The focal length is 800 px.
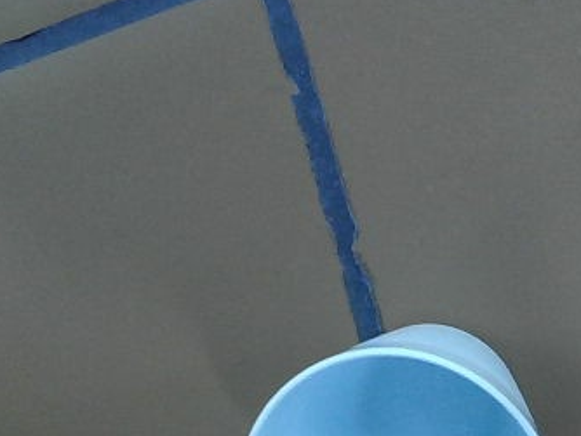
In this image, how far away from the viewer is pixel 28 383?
1.017 feet

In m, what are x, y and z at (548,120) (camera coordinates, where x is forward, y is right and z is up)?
(0.247, 0.081, 0.031)

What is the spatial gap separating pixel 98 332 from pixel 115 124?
76mm

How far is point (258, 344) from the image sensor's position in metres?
0.282

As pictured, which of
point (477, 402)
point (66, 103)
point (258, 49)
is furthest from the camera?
point (66, 103)

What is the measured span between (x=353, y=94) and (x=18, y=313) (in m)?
0.151

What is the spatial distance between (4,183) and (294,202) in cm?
11.2

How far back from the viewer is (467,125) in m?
0.255

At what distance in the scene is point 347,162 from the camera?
0.268 m

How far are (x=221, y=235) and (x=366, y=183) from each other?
55mm

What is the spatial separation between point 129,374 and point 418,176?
12.7cm

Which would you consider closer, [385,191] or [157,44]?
[385,191]

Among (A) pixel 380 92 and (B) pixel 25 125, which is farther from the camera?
(B) pixel 25 125

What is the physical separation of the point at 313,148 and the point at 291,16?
4.5 centimetres

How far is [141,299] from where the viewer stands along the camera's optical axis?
11.56 inches

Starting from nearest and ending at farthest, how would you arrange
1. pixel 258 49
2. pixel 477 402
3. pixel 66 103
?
pixel 477 402 → pixel 258 49 → pixel 66 103

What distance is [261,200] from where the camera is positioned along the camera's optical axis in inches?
10.92

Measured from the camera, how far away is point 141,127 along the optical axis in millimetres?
289

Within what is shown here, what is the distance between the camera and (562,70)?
24.5cm

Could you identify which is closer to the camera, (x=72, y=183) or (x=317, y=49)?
(x=317, y=49)

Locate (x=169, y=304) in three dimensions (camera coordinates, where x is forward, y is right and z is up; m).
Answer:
(0.291, -0.043, -0.031)

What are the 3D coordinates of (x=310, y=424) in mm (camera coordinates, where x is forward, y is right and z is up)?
(223, 6, -57)

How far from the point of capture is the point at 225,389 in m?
0.286
